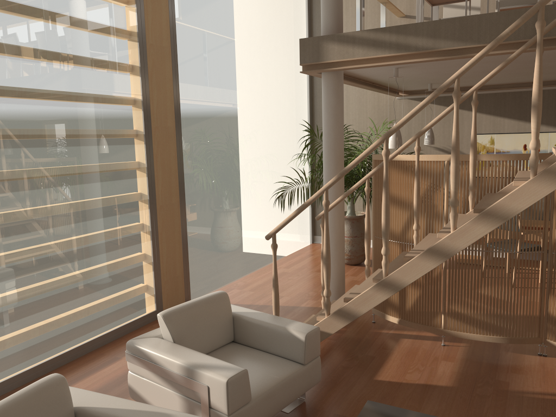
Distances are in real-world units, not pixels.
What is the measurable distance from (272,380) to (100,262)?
2.17 metres

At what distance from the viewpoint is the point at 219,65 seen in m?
5.75

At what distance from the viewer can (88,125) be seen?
4110 millimetres

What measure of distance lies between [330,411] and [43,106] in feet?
10.1

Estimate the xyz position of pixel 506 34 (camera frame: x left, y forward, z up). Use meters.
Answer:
(-1.27, 2.66, 0.96)

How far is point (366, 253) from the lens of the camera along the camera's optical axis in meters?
4.21

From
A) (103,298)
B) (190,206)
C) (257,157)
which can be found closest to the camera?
(103,298)

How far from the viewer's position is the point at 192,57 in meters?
5.31

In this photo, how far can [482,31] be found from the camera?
3658 millimetres

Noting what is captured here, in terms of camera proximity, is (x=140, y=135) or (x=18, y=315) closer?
(x=18, y=315)

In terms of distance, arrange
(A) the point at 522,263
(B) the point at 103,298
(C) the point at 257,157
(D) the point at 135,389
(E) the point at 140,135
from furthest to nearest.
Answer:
(C) the point at 257,157
(E) the point at 140,135
(B) the point at 103,298
(A) the point at 522,263
(D) the point at 135,389

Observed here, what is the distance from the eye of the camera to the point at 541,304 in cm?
388

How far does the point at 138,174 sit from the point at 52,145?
0.95 m

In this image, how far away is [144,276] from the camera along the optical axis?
4.77 meters

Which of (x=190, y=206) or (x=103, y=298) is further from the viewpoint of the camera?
(x=190, y=206)

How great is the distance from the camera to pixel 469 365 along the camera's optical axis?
12.4 ft

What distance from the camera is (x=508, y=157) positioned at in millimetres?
3731

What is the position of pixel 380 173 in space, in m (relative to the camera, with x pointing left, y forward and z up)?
(-0.94, 4.41, 0.32)

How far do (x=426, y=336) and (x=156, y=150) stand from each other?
3145 mm

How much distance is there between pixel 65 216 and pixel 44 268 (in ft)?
1.47

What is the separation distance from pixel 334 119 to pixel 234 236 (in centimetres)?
238

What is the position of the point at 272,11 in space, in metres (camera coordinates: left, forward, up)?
(0.07, 6.84, 2.79)

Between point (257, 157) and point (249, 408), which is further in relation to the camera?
point (257, 157)
